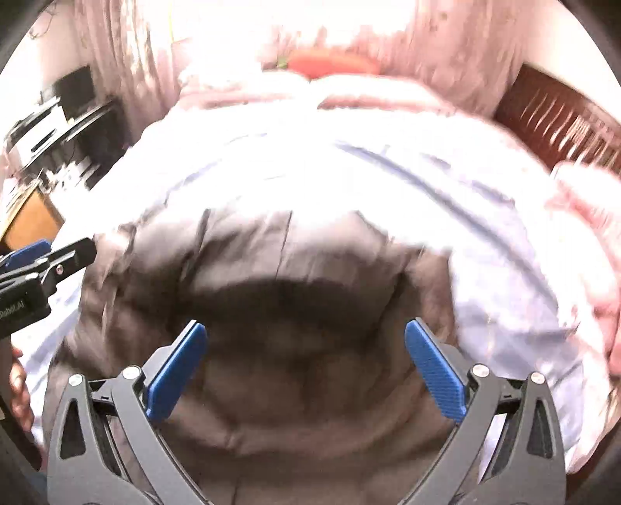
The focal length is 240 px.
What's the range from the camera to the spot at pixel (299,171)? Around 56.2 cm
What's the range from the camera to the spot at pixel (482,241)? Around 42.9 cm
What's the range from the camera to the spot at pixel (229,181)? Around 53.8 cm
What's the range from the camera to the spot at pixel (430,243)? Around 42.6 cm
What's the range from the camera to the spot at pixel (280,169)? Around 56.6 cm
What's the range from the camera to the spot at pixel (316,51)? Around 91.7 cm
